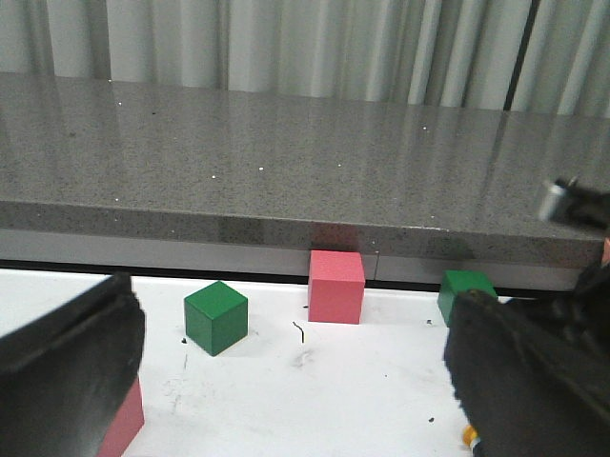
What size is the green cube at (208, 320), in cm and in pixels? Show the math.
Actual size ≈ 7.4 cm
Edge pixels: (187, 334), (245, 298)
Apparent size = √((245 - 187)² + (334 - 298)²) = 68 px
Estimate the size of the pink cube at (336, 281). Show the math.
Actual size ≈ 8.1 cm
Edge pixels: (334, 322), (338, 252)
Apparent size = √((338 - 334)² + (322 - 252)²) = 70 px
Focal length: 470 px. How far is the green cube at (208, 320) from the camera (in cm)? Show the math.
Distance = focal length · actual size / apparent size = 470 · 7.4 / 68 = 51.1 cm
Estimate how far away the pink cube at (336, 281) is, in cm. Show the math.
Distance = focal length · actual size / apparent size = 470 · 8.1 / 70 = 54.4 cm
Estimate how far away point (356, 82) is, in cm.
113.7
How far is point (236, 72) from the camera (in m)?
1.121
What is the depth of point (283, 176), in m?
0.672
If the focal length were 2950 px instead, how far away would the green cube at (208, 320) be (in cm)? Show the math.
Distance = focal length · actual size / apparent size = 2950 · 7.4 / 68 = 321.0 cm
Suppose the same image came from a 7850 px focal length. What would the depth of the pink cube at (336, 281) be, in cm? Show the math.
Distance = focal length · actual size / apparent size = 7850 · 8.1 / 70 = 908.4 cm
